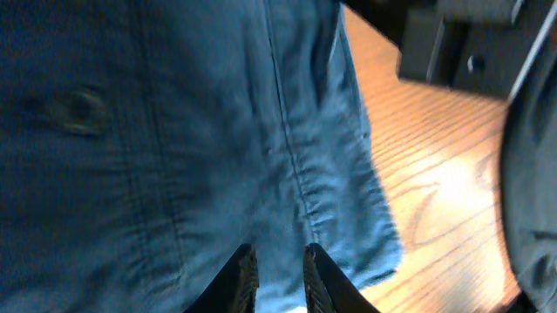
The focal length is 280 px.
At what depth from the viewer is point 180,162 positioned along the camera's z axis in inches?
5.57

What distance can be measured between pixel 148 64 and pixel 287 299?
0.521ft

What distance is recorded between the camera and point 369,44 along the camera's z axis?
0.587 feet

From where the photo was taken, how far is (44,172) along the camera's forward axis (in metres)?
0.118

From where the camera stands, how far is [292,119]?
0.165 meters

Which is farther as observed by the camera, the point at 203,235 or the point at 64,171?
the point at 203,235

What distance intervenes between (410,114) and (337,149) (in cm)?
6.7

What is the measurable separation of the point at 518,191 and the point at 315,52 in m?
0.265

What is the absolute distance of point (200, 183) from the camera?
14.8 centimetres

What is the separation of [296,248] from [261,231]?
29 mm

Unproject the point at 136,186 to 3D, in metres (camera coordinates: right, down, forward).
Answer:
(-0.068, 0.014, 0.134)

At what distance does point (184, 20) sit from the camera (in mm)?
132

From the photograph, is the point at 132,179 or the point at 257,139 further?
the point at 257,139

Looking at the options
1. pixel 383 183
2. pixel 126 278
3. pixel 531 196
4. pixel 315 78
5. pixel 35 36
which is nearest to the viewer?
pixel 35 36

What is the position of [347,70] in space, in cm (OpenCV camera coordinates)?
(4.3, -5.3, 17.5)

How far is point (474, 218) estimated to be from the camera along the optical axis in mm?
265

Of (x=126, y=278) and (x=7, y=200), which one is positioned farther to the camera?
(x=126, y=278)

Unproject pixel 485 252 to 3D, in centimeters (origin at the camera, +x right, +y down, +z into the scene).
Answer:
(21.1, 9.8, 28.4)

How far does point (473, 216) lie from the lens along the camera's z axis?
0.867 feet

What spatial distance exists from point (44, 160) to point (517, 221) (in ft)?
1.279

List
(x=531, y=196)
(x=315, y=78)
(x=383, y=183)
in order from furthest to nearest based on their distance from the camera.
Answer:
(x=531, y=196)
(x=383, y=183)
(x=315, y=78)

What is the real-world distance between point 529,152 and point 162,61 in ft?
1.089

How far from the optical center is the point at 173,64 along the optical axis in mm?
133
